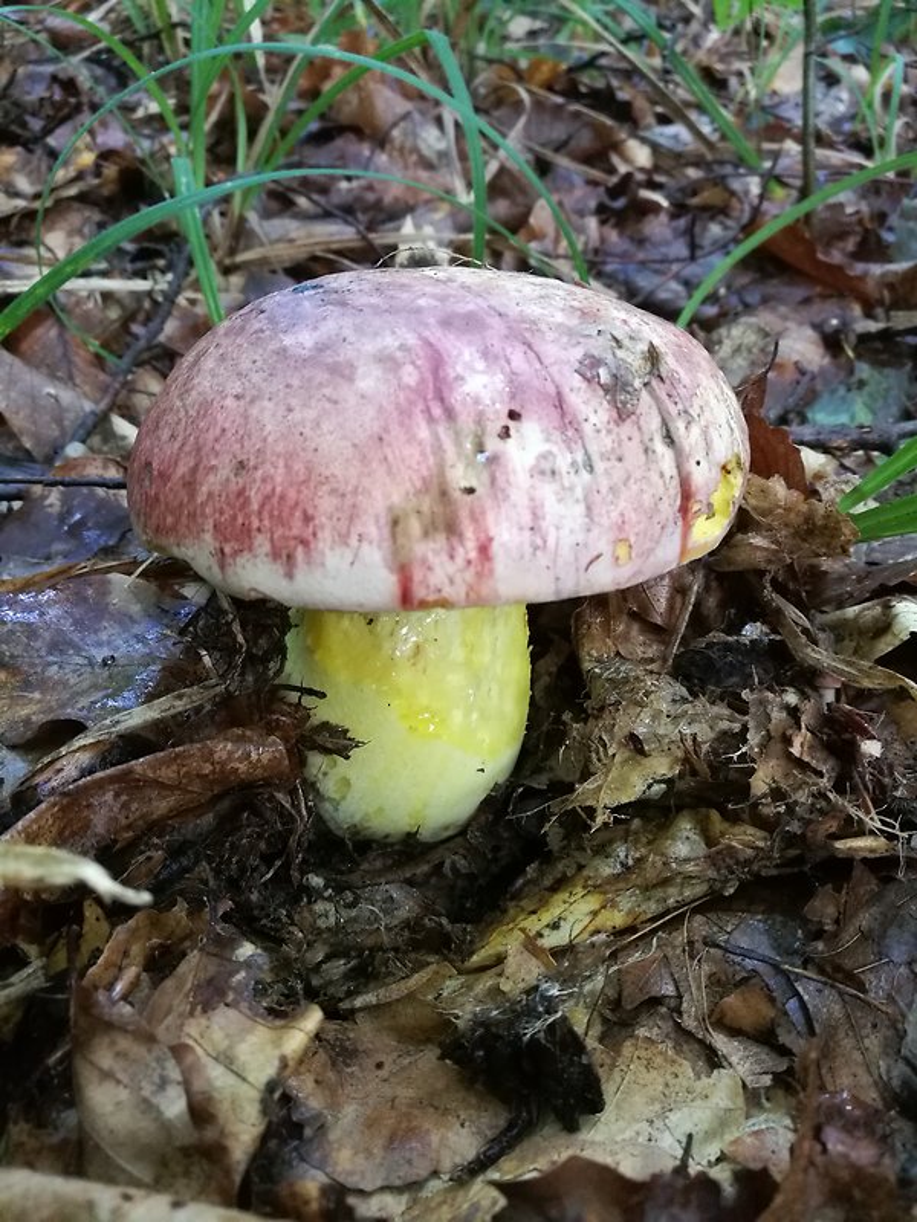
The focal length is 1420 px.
Tell me if the yellow mushroom stem at (413,712) is wider than 60 mm. -> No.
